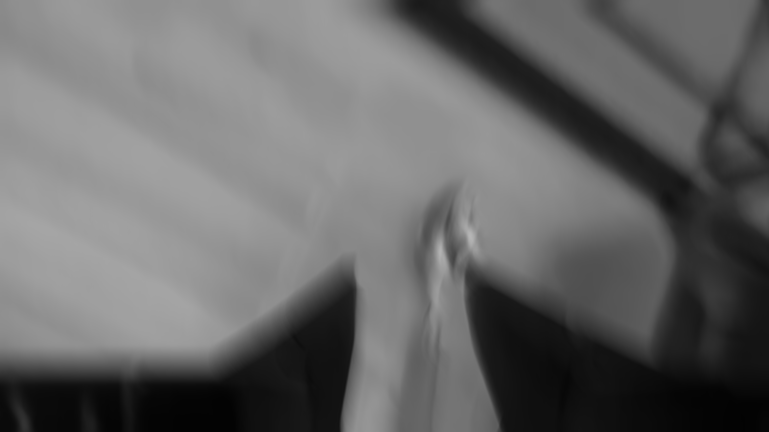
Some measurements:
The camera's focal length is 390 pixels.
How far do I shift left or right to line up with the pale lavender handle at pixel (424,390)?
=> Right 12 mm
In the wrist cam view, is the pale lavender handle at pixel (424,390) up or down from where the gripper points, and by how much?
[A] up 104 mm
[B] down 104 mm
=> B
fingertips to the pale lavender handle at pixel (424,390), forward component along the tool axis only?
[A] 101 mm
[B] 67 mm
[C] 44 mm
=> B
